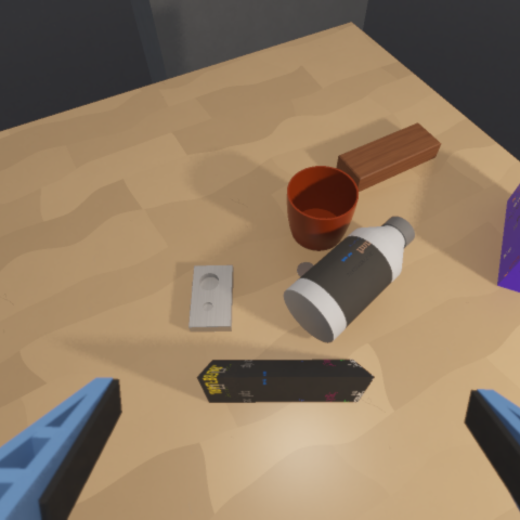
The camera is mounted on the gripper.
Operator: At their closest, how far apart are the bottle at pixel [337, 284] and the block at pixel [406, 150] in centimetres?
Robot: ~6 centimetres.
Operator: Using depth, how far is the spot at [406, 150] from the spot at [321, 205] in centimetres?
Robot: ~12 centimetres.
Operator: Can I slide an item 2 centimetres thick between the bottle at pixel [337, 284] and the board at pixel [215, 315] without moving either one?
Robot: Yes.
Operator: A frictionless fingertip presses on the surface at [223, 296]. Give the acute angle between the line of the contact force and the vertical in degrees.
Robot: ~0 deg.
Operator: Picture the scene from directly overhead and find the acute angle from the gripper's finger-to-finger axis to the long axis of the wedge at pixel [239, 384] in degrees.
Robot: ~1 deg.
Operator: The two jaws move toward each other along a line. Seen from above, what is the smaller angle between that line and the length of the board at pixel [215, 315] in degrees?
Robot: ~88 deg.
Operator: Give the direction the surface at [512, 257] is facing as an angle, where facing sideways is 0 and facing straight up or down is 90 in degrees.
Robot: ~0 deg.
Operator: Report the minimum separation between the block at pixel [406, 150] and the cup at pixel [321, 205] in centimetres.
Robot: ~4 centimetres.
